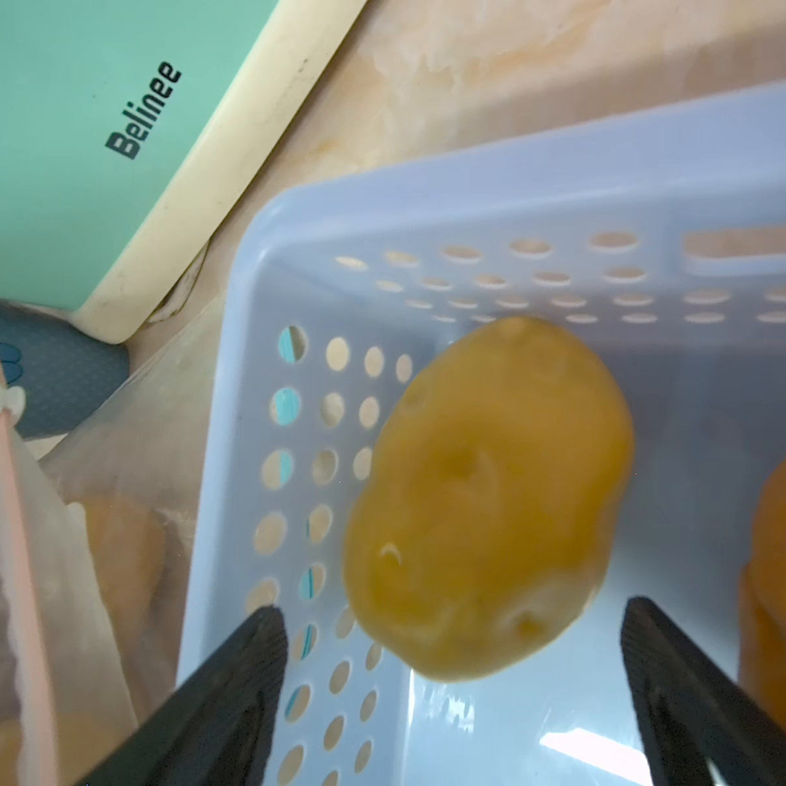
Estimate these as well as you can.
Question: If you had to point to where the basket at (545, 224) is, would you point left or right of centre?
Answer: right

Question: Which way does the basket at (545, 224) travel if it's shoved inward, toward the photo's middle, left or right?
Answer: left

